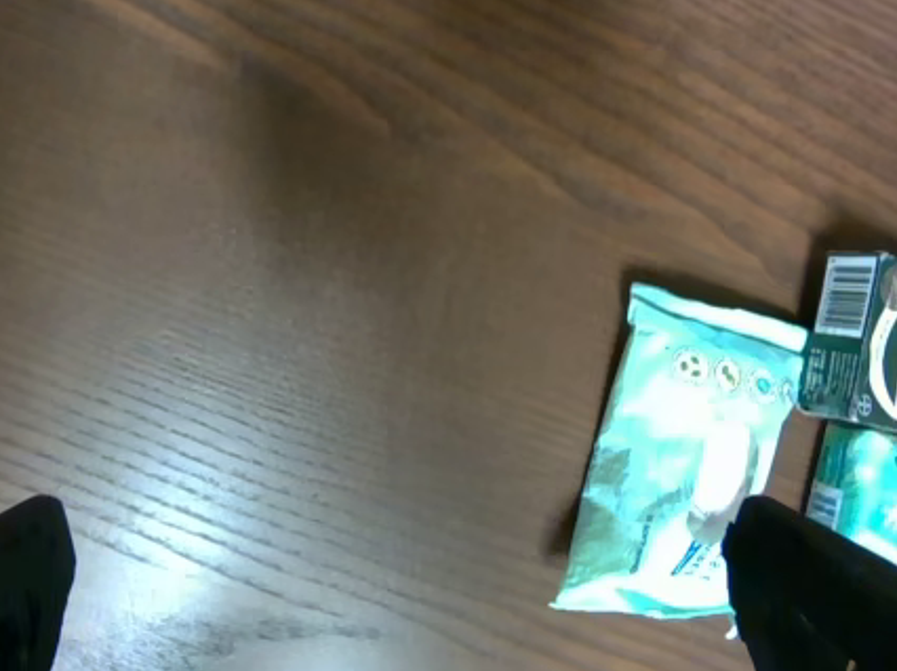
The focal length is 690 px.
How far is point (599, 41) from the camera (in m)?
0.26
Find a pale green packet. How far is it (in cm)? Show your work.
Location: (708, 377)
Opposite edges: (644, 615), (721, 309)
Span in the image = sqrt((721 - 644)^2 + (615 - 309)^2) = 316 px
True span ≈ 11.7 cm
Depth = focal length * true span / span in the image = 690 * 11.7 / 316 = 25.5 cm
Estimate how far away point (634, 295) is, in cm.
25.9
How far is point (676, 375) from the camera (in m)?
0.25
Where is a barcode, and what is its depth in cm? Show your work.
Location: (847, 285)
Opposite edges: (838, 334), (853, 258)
Span in the image = sqrt((853 - 838)^2 + (334 - 258)^2) = 77 px
True span ≈ 3.0 cm
Depth = focal length * true span / span in the image = 690 * 3.0 / 77 = 26.9 cm
